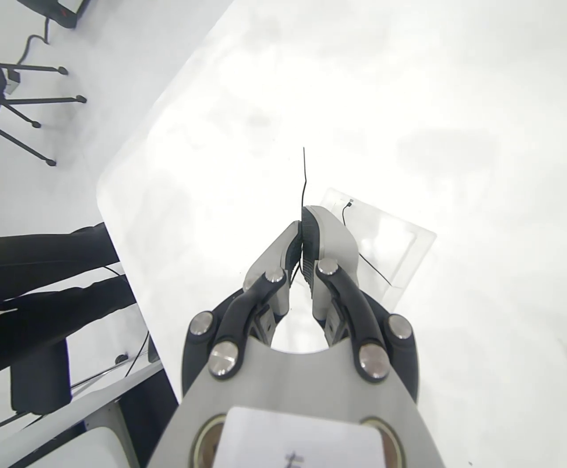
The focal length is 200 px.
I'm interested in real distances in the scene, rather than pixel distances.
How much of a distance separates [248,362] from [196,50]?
0.392 metres

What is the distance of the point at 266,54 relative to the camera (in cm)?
25.1

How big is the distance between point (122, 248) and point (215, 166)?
22.9 centimetres

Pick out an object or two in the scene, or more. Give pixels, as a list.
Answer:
- clear tray [399,239]
- thin zip tie [304,191]

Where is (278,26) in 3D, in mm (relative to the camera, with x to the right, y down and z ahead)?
(-27, -240, 247)

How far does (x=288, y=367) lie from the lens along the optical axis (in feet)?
0.191

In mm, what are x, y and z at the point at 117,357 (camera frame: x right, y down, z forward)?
(-1223, 925, 1314)

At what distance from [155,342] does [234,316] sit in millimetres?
332

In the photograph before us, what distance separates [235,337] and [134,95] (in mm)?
1977

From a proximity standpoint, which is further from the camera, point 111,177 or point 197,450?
point 111,177

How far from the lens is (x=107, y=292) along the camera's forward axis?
76.7 centimetres

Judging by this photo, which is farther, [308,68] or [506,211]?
[308,68]

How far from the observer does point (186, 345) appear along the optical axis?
67mm

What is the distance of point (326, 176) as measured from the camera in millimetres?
219

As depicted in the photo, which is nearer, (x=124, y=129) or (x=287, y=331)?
(x=287, y=331)

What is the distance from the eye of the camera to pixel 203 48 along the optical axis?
0.934 feet

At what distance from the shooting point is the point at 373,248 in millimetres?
199

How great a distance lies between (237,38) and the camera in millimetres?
267
